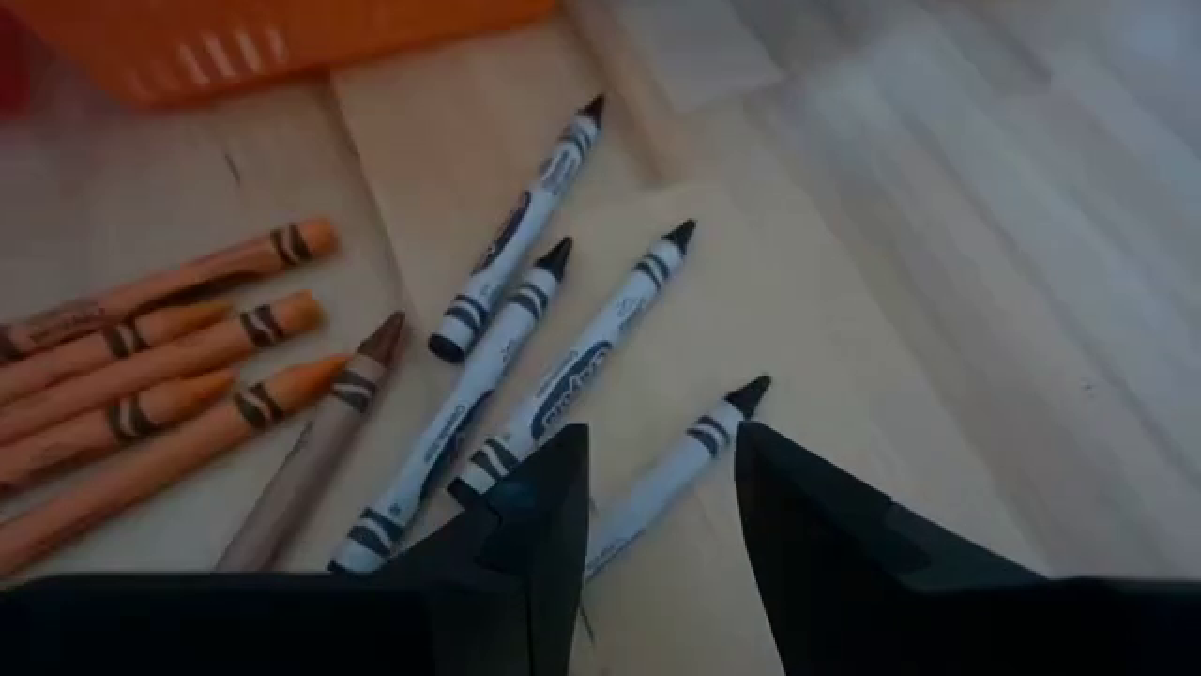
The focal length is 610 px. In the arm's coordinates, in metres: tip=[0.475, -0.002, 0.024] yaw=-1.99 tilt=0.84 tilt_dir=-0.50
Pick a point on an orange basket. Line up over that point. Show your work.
Orange basket: at (164, 49)
Going straight down, the gripper lands at: (643, 482)
Error right in the picture ≈ -0.119 m
Error up in the picture ≈ 0.095 m
Picture right, in the arm's axes = (cos(yaw), sin(yaw)) = (cos(-1.99), sin(-1.99)) = (-0.407, -0.913)
Picture up, in the arm's axes = (-sin(yaw), cos(yaw)) = (0.913, -0.407)
Move = error right × picture right + error up × picture up = -0.119 × (-0.407, -0.913) + 0.095 × (0.913, -0.407) = (0.135, 0.070) m
Target = tip + move = (0.475, -0.002) + (0.135, 0.070) = (0.610, 0.068) m
Distance to move = √(0.135² + 0.070²) = 0.152 m
Lined up already (within 0.02 m)? 0.152 ≥ 0.02, so no
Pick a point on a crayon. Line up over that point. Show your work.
Crayon: at (470, 312)
Going straight down, the gripper lands at: (643, 482)
Error right in the picture ≈ -0.041 m
Error up in the picture ≈ 0.036 m
Picture right, in the arm's axes = (cos(yaw), sin(yaw)) = (cos(-1.99), sin(-1.99)) = (-0.407, -0.913)
Picture up, in the arm's axes = (-sin(yaw), cos(yaw)) = (0.913, -0.407)
Move = error right × picture right + error up × picture up = -0.041 × (-0.407, -0.913) + 0.036 × (0.913, -0.407) = (0.050, 0.023) m
Target = tip + move = (0.475, -0.002) + (0.050, 0.023) = (0.525, 0.021) m
Distance to move = √(0.050² + 0.023²) = 0.055 m
Lined up already (within 0.02 m)? 0.055 ≥ 0.02, so no
